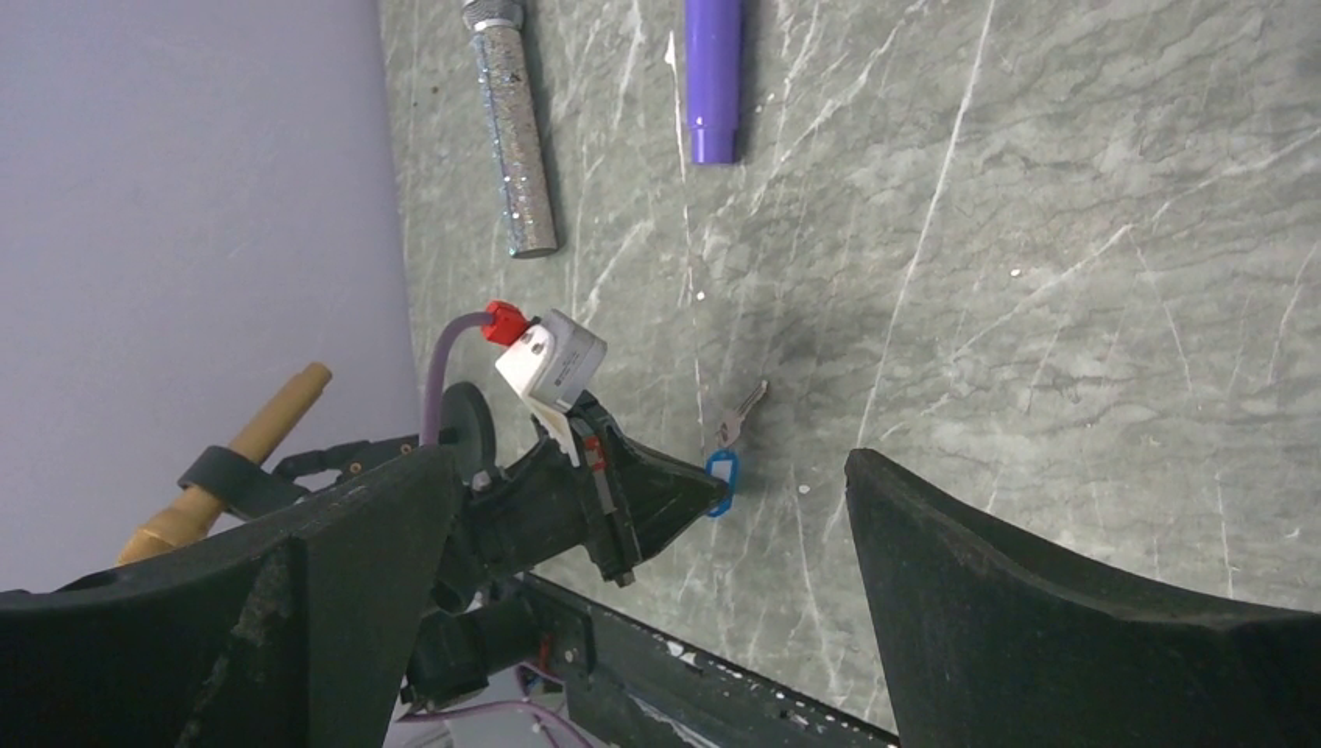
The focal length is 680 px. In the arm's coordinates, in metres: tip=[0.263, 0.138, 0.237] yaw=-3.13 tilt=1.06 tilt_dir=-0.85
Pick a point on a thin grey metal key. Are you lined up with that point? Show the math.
Thin grey metal key: at (731, 424)
Spot straight below the gripper: (1052, 366)
Error right in the image ≈ -0.192 m
Error up in the image ≈ -0.059 m
Image right, in the arm's axes = (cos(yaw), sin(yaw)) = (cos(-3.13), sin(-3.13)) = (-1.000, -0.012)
Image up, in the arm's axes = (-sin(yaw), cos(yaw)) = (0.012, -1.000)
Move = error right × image right + error up × image up = -0.192 × (-1.000, -0.012) + (-0.059) × (0.012, -1.000) = (0.191, 0.061) m
New position = tip + move = (0.263, 0.138) + (0.191, 0.061) = (0.454, 0.199) m
Distance to move = √(0.191² + 0.061²) = 0.201 m
Lined up (within 0.02 m)? 0.201 ≥ 0.02, so no
